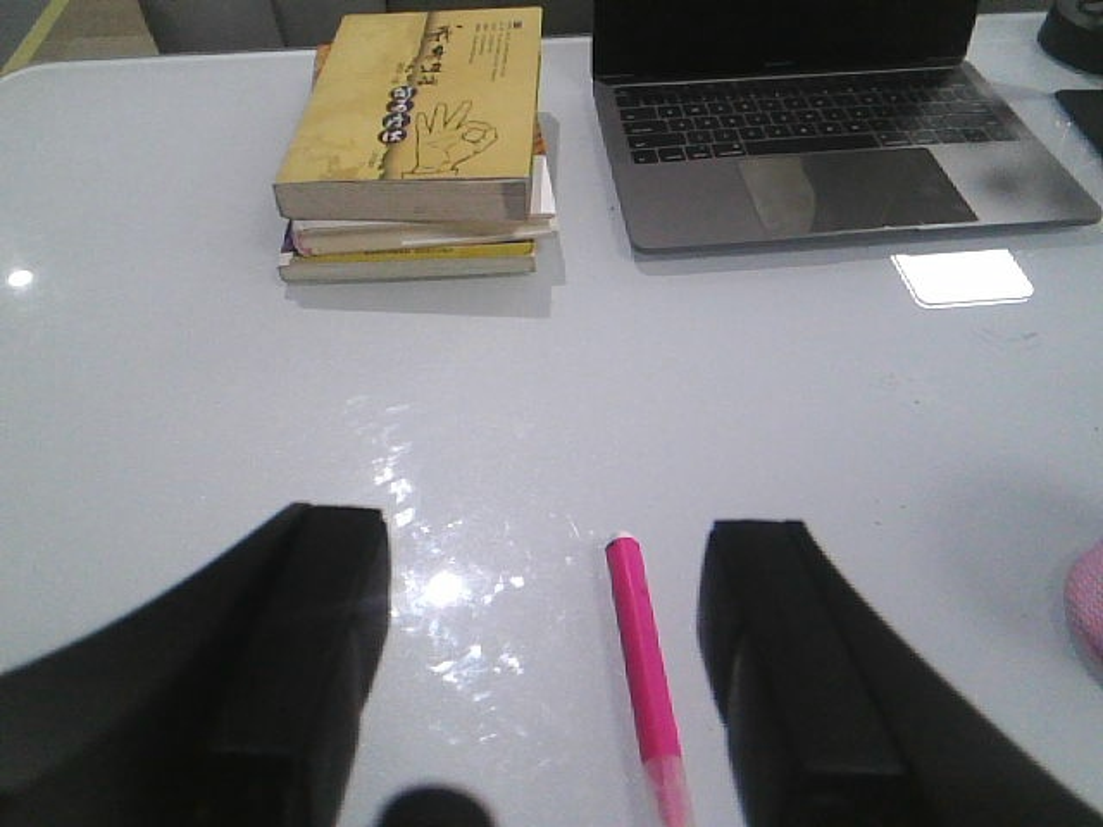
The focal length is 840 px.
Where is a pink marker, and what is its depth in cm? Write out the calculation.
Position in the image: (643, 665)
Endpoints: (627, 685), (668, 677)
Span in pixels = √((668 - 627)² + (685 - 677)²) = 42 px
Physical span ≈ 1.6 cm
Distance from the camera = focal length · physical span / span in pixels = 840 · 1.6 / 42 = 32.0 cm
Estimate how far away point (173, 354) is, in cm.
47.2
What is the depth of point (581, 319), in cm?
48.9
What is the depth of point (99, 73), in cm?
68.9
